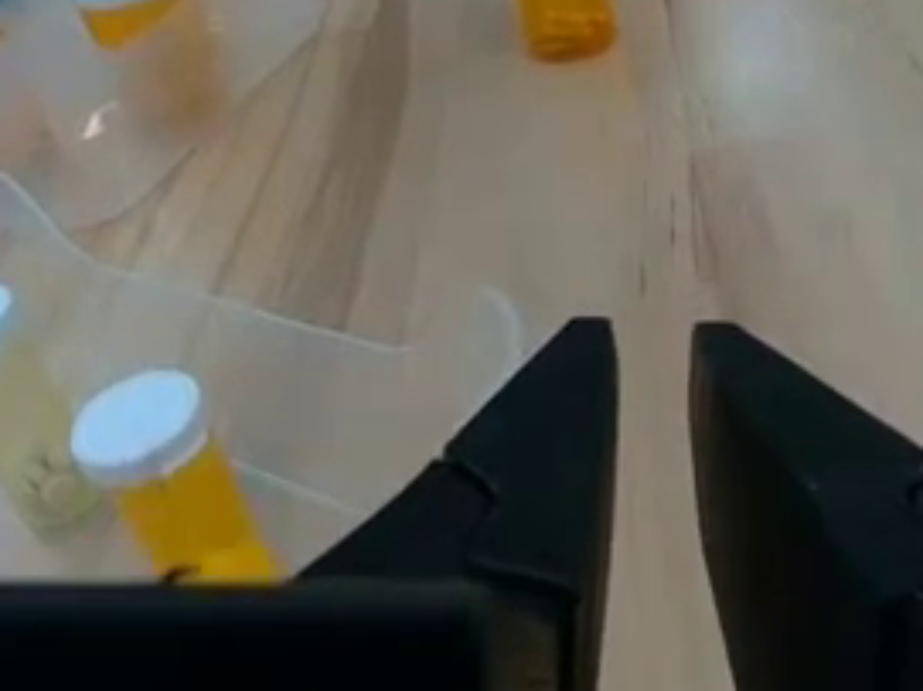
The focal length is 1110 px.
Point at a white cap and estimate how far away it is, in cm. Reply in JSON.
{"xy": [141, 420], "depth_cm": 22.1}
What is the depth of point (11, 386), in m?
0.270
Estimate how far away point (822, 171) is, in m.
0.366
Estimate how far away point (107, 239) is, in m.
0.406
